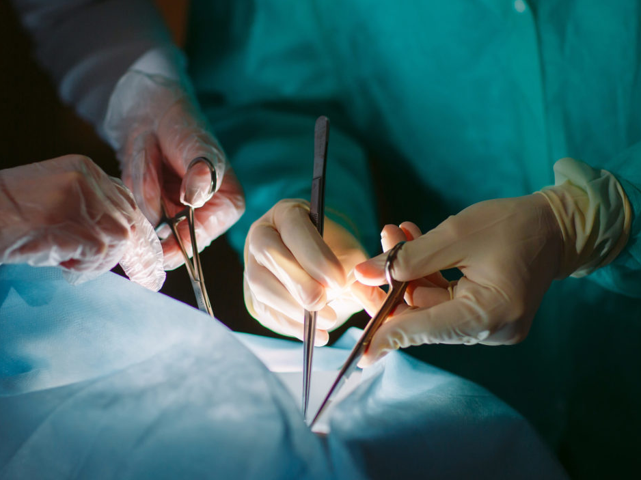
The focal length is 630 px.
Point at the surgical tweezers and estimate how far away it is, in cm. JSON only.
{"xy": [319, 224], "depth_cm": 40.8}
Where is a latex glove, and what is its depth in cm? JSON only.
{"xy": [501, 261], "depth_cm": 36.6}
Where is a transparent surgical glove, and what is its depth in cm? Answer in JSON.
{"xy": [39, 222], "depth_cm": 34.1}
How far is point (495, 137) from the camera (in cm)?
50.1
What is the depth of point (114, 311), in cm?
37.0
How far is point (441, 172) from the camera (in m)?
0.535
